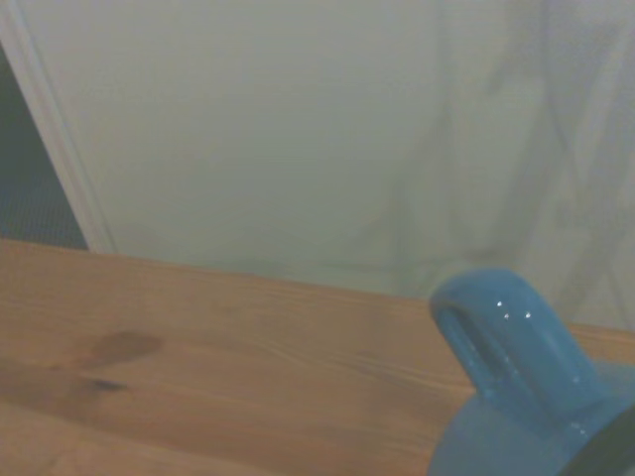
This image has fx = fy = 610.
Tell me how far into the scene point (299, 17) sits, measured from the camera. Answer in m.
About 0.645 metres.
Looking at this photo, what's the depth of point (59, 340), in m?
Maybe 0.457 metres.
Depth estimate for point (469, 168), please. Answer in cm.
The camera is 68.9 centimetres from point (469, 168).
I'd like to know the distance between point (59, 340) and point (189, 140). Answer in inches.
Around 15.0 inches, point to point.
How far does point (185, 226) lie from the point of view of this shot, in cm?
It's 86.9 centimetres away.
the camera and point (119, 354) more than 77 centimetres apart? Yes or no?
No
